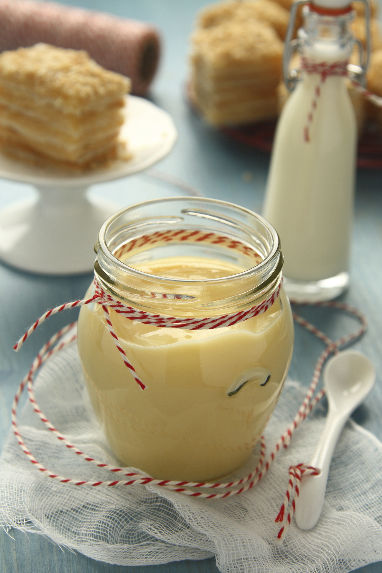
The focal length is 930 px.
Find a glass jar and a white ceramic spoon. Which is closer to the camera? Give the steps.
Glass jar: pixel (185, 362), depth: about 32.0 cm
White ceramic spoon: pixel (342, 405), depth: about 39.9 cm
Compare the depths: 32.0 < 39.9
Answer: glass jar
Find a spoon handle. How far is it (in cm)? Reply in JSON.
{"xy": [319, 481], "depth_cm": 35.3}
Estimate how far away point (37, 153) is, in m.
0.501
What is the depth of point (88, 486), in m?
0.353
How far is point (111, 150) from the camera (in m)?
0.509
